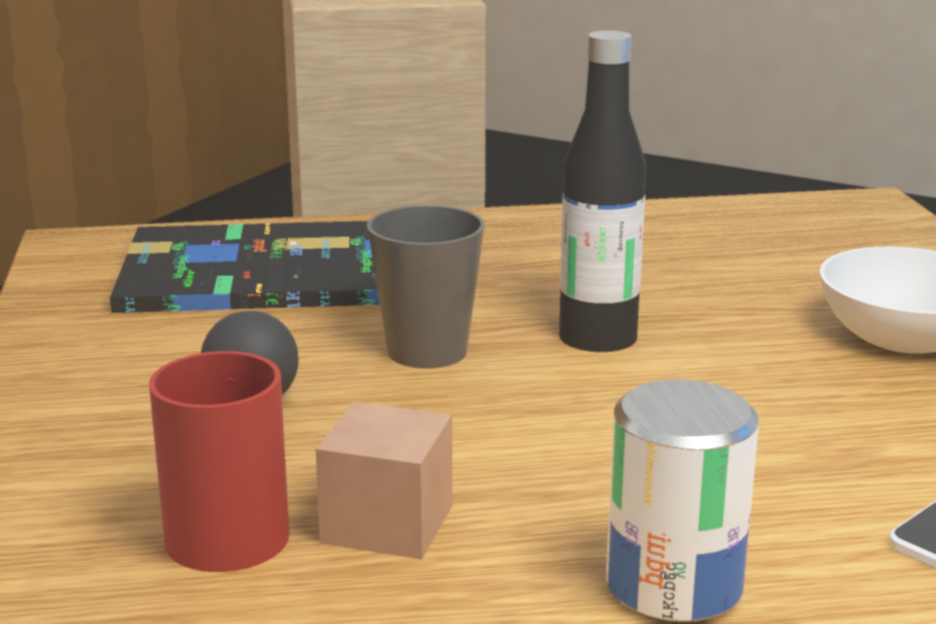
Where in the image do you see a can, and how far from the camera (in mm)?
(681,499), 710 mm

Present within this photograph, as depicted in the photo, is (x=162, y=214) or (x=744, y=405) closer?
(x=744, y=405)

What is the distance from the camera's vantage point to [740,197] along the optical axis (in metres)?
1.396

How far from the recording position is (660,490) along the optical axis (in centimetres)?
71.2

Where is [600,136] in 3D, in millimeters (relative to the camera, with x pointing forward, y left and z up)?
(1003, -93, 124)

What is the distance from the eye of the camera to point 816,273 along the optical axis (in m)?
1.207

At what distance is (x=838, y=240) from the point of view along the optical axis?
128.2cm

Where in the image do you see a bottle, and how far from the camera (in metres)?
(603, 208), 1.013 metres

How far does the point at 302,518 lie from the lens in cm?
84.0

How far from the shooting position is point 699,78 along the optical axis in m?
4.550

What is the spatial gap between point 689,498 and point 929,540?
18.0 centimetres

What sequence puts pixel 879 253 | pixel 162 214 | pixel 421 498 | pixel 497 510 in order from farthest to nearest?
pixel 162 214 > pixel 879 253 > pixel 497 510 > pixel 421 498

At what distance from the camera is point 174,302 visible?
1.127m

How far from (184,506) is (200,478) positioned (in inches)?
0.88

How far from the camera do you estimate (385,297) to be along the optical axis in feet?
3.340

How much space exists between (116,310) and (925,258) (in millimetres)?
641

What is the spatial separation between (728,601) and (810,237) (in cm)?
61.4

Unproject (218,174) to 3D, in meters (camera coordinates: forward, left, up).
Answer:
(4.331, 0.761, 0.421)

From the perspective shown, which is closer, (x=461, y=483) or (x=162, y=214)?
(x=461, y=483)
